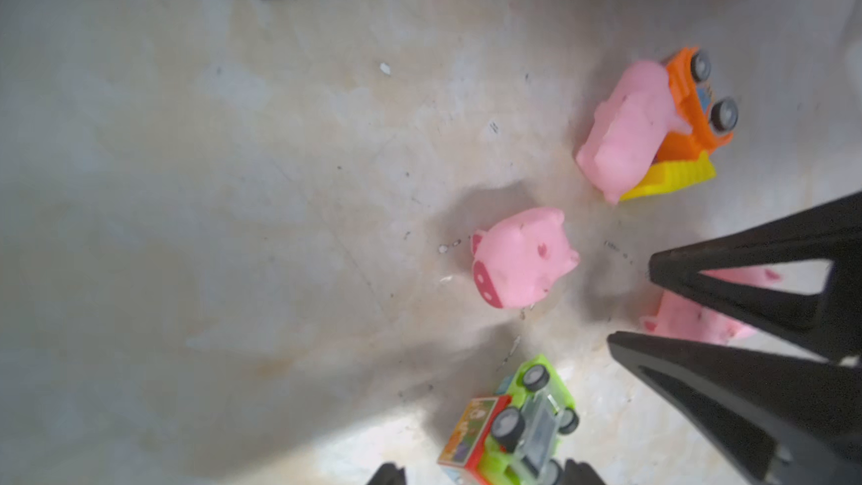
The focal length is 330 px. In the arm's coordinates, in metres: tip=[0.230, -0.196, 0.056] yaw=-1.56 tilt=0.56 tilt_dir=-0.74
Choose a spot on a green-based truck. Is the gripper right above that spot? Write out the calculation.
Green-based truck: pixel (514, 437)
Going straight down, the gripper lands at: (428, 402)
Offset right in the picture ≈ 0.018 m
Offset up in the picture ≈ 0.002 m
Picture right, in the arm's axes = (cos(yaw), sin(yaw)) = (cos(-1.56), sin(-1.56)) = (0.011, -1.000)
Picture up, in the arm's axes = (-sin(yaw), cos(yaw)) = (1.000, 0.011)
Move = offset right × picture right + offset up × picture up = 0.018 × (0.011, -1.000) + 0.002 × (1.000, 0.011) = (0.002, -0.018) m
Goal = tip + move = (0.230, -0.196) + (0.002, -0.018) = (0.232, -0.214) m
Length of the move = √(0.002² + (-0.018)²) = 0.018 m
Lined up (within 0.02 m)? 0.018 < 0.02, so yes
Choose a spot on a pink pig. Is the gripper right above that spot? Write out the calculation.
Pink pig: pixel (523, 258)
Going straight down, the gripper lands at: (428, 402)
Offset right in the picture ≈ 0.028 m
Offset up in the picture ≈ 0.055 m
Picture right, in the arm's axes = (cos(yaw), sin(yaw)) = (cos(-1.56), sin(-1.56)) = (0.011, -1.000)
Picture up, in the arm's axes = (-sin(yaw), cos(yaw)) = (1.000, 0.011)
Move = offset right × picture right + offset up × picture up = 0.028 × (0.011, -1.000) + 0.055 × (1.000, 0.011) = (0.055, -0.027) m
Goal = tip + move = (0.230, -0.196) + (0.055, -0.027) = (0.285, -0.223) m
Length of the move = √(0.055² + (-0.027)²) = 0.061 m
Lined up (within 0.02 m)? 0.061 ≥ 0.02, so no
